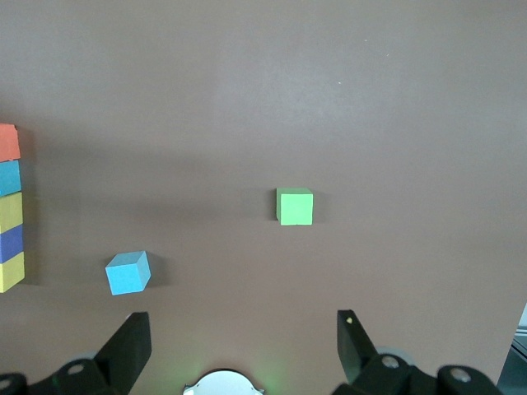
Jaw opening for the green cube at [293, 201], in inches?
About 2.6 in
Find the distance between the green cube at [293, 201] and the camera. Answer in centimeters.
About 58.1 cm
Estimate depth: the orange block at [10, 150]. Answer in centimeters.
About 56.4 cm
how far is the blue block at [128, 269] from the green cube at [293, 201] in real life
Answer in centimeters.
About 33.1 cm
